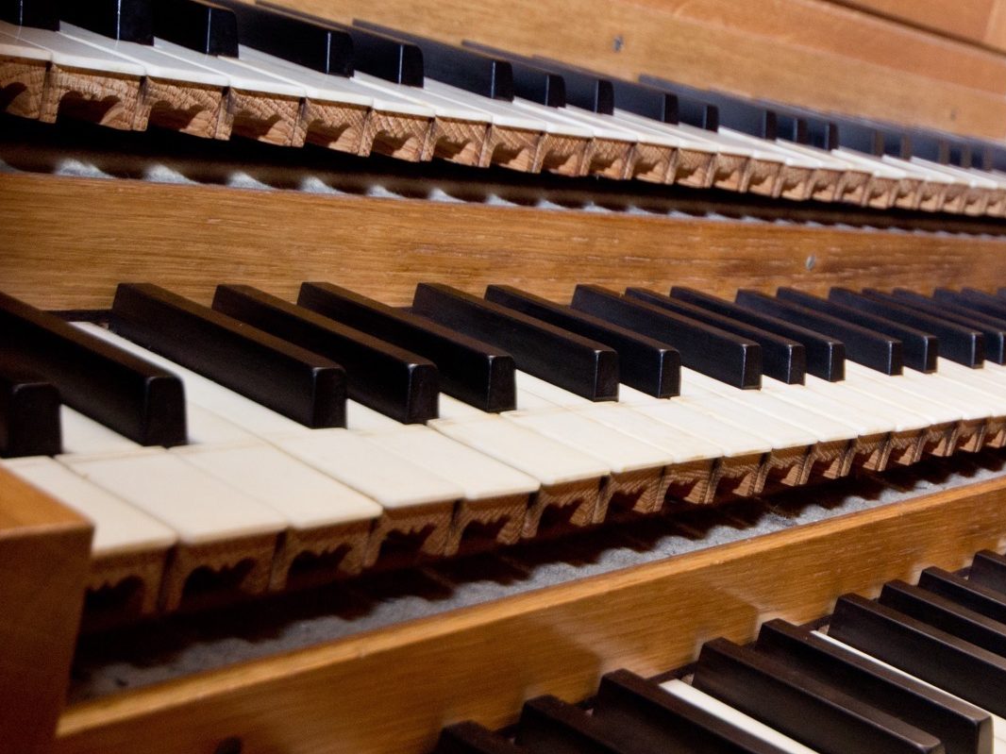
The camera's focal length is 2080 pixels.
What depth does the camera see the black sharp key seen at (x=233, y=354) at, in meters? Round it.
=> 0.48 meters.
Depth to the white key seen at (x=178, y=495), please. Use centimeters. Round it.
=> 41 centimeters.
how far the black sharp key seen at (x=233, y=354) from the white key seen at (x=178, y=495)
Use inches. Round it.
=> 3 inches.
